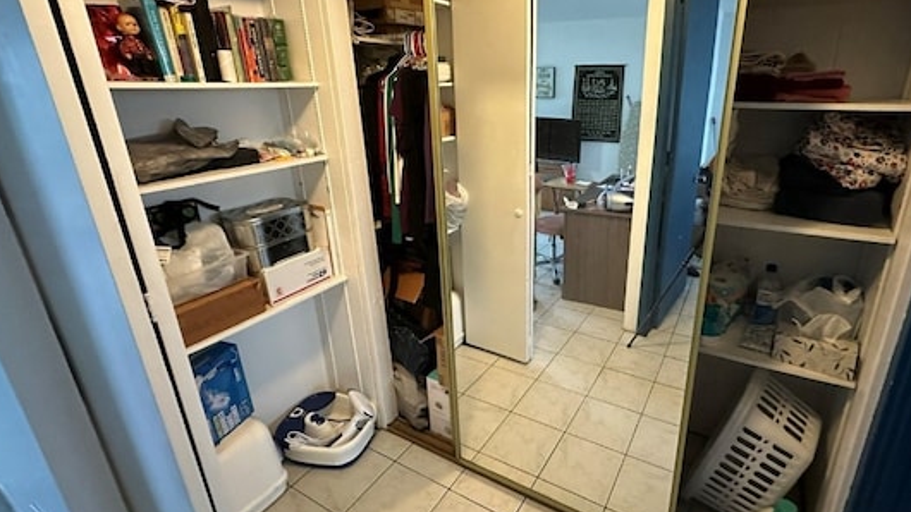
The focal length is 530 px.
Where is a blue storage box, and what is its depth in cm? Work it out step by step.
Pixel: (222, 387)
Edges: (215, 344), (229, 433)
Apparent span = √((229 - 215)² + (433 - 344)²) = 90 px
True span ≈ 24.5 cm
Depth = focal length × true span / apparent span = 530 × 24.5 / 90 = 144.3 cm
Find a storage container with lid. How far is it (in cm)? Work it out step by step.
Pixel: (269, 231)
Edges: (226, 231), (308, 229)
Apparent span = √((308 - 226)² + (231 - 229)²) = 82 px
True span ≈ 22.1 cm
Depth = focal length × true span / apparent span = 530 × 22.1 / 82 = 142.8 cm
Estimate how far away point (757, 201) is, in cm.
130.8
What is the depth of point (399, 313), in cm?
179.0
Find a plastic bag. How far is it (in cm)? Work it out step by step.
Pixel: (824, 308)
Edges: (779, 310), (863, 306)
Apparent span = √((863 - 779)² + (310 - 306)²) = 84 px
True span ≈ 20.6 cm
Depth = focal length × true span / apparent span = 530 × 20.6 / 84 = 130.0 cm
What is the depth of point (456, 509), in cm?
153.7
